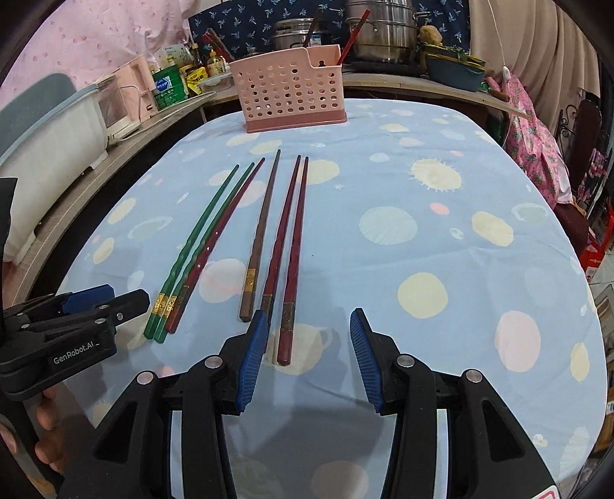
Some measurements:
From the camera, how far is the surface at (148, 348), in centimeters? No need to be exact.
14 cm
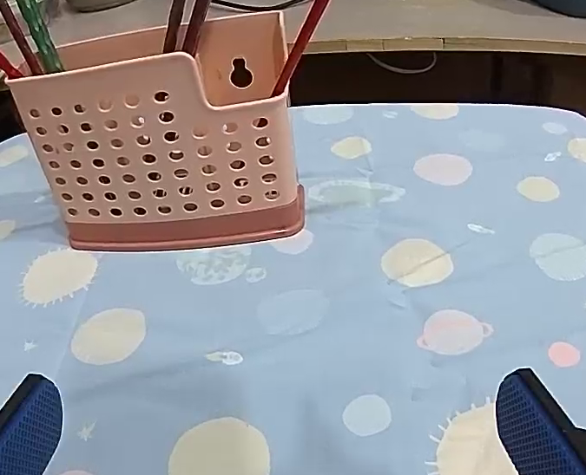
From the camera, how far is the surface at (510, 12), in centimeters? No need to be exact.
66 cm
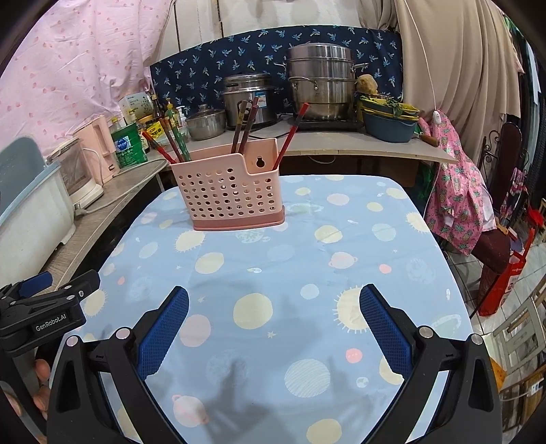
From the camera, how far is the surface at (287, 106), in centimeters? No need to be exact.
105 cm
